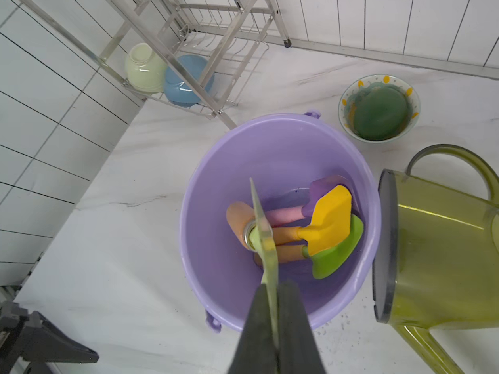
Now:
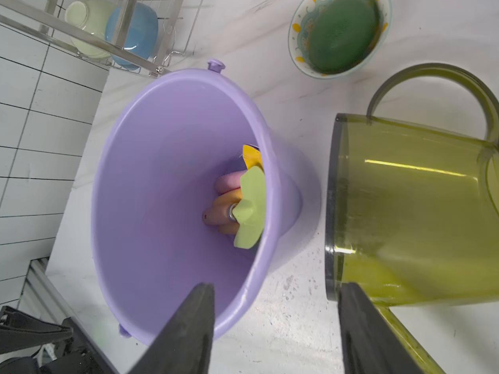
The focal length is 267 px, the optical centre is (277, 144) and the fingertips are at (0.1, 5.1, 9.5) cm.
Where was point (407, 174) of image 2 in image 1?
[441, 219]
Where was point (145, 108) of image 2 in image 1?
[245, 137]
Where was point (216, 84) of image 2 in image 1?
[320, 128]
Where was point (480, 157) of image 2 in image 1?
[488, 214]
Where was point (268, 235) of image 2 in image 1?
[372, 245]
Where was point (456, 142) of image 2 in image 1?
[471, 201]
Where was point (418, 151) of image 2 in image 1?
[444, 204]
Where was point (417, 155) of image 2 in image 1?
[443, 207]
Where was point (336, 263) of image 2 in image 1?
[391, 288]
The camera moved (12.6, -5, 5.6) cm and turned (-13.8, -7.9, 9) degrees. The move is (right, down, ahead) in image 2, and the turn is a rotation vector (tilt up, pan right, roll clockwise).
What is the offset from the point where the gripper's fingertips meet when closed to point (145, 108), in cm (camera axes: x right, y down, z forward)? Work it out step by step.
Same point in image 1: (245, 137)
Lens distortion: small
Corrected for the turn = (245, 137) rotated by (13.8, 7.9, -9) degrees = (276, 74)
Shift in x = 276 - 145 = 131 px
Pixels from centre = 276 - 277 = -1 px
Depth = (focal length * move right - pixels from centre * move ahead) / shift = (267 * 12.6 - (-1) * 5.6) / 131 = (3364.2 - (-5.6)) / 131 = 3369.8 / 131 = 25.7 cm
Right of the camera ~ -12.7 cm
Down from the camera ~ -3.3 cm
Offset = (right, down, depth) - fingertips = (-12.7, -3.3, 25.7) - (0.1, 5.1, 9.5) = (-12.8, -8.4, 16.2) cm
If I closed now, would that point be between the fingertips? no
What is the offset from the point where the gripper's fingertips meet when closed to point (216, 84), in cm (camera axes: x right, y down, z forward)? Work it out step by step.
Same point in image 1: (320, 128)
Lens distortion: small
Corrected for the turn = (320, 128) rotated by (13.8, 7.9, -9) degrees = (353, 49)
Shift in x = 353 - 216 = 137 px
Pixels from centre = 353 - 277 = 76 px
Depth = (focal length * move right - pixels from centre * move ahead) / shift = (267 * 12.6 - 76 * 5.6) / 137 = (3364.2 - 425.6) / 137 = 2938.6 / 137 = 21.4 cm
Right of the camera ~ -4.9 cm
Down from the camera ~ -4.5 cm
Offset = (right, down, depth) - fingertips = (-4.9, -4.5, 21.4) - (0.1, 5.1, 9.5) = (-5.0, -9.6, 11.9) cm
If I closed now, would that point be between the fingertips? no
